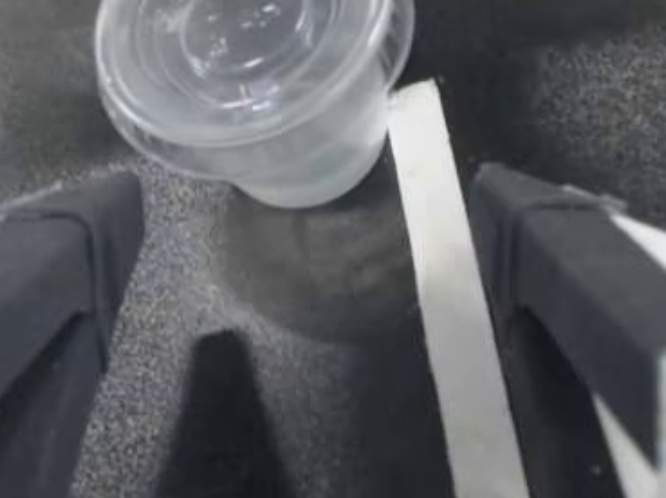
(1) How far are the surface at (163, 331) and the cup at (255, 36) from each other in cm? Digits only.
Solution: 5.0
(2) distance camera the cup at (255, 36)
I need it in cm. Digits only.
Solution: 14.5
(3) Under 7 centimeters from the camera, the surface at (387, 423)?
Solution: nope
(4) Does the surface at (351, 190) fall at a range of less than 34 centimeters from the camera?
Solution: yep
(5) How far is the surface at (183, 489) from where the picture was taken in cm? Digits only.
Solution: 15.9
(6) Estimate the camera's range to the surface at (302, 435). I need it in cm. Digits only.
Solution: 15.9
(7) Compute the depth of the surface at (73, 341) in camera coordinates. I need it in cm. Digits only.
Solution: 10.4
